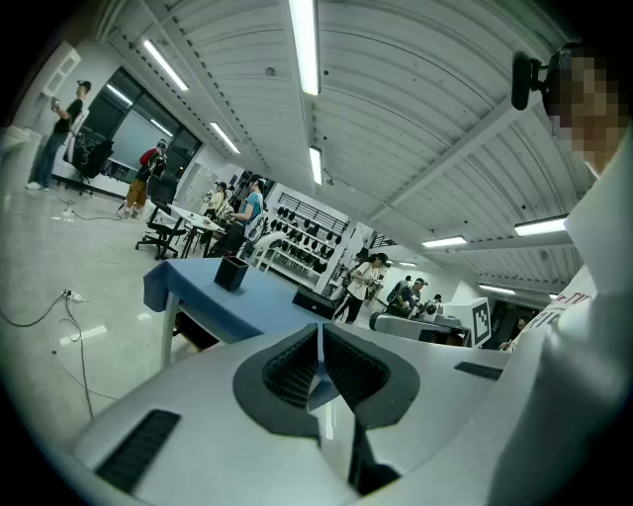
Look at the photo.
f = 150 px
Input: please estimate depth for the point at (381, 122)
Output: ~141 centimeters
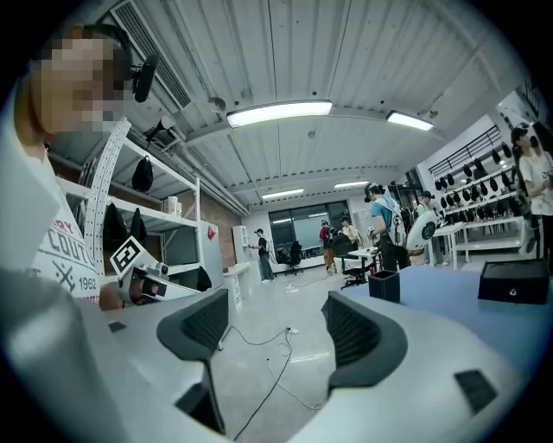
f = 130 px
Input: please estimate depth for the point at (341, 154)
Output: ~267 centimeters
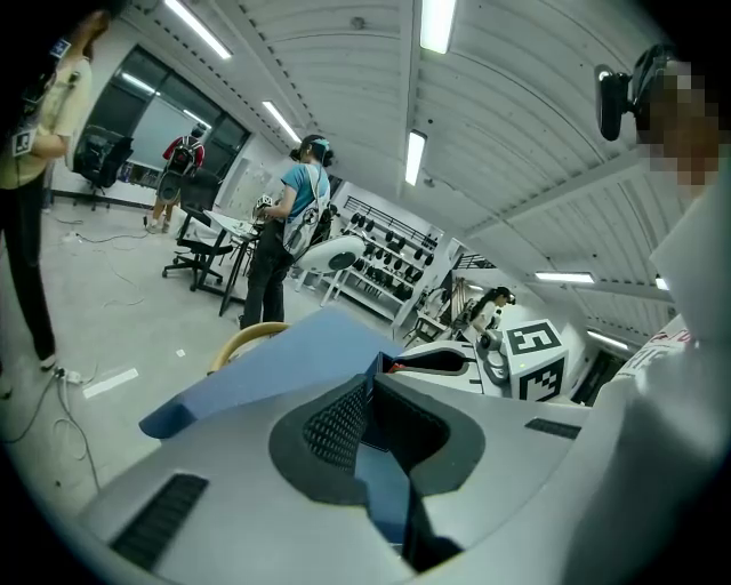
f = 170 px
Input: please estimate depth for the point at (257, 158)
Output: ~325 centimeters
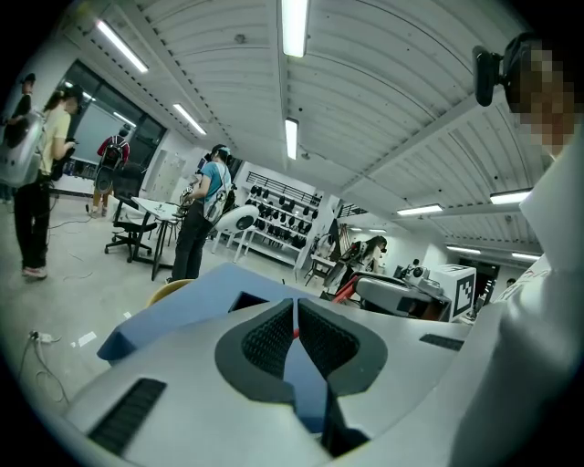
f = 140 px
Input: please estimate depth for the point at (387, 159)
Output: ~188 centimeters
